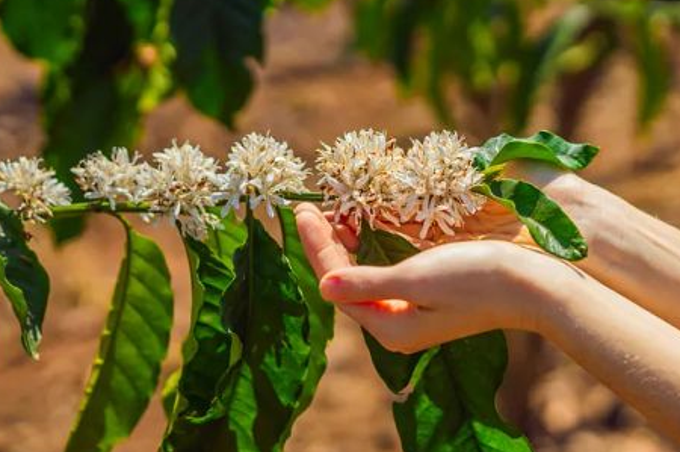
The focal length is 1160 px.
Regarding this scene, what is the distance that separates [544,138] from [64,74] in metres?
0.78

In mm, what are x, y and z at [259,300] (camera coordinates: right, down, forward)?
(-62, 57, 896)

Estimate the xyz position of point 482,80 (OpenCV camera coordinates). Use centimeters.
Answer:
(28, -28, 222)

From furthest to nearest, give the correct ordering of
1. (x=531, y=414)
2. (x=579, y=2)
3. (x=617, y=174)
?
(x=617, y=174), (x=531, y=414), (x=579, y=2)

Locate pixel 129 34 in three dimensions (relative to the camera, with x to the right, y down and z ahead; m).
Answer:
(-0.25, -0.23, 1.37)

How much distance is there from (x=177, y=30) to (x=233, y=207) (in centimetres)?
45

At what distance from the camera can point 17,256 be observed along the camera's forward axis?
3.10 feet

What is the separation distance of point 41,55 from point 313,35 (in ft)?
10.0

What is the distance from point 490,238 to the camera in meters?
1.01

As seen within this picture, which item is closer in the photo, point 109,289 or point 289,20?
point 109,289

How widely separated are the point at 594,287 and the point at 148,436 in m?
1.77

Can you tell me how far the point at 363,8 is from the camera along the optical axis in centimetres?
226

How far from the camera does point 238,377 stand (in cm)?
92

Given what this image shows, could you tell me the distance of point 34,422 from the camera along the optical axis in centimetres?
256

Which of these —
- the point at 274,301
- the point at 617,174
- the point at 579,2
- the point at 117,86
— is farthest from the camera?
the point at 617,174

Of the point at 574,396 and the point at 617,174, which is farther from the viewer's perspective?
the point at 617,174

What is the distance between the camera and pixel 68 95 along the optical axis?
1.47m

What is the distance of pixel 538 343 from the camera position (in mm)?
2408

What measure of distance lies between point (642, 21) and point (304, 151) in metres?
1.59

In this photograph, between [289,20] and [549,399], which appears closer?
[549,399]

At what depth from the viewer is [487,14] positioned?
210 cm

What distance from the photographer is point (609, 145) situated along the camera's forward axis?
3.66 m

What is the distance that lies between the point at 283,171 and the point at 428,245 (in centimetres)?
15
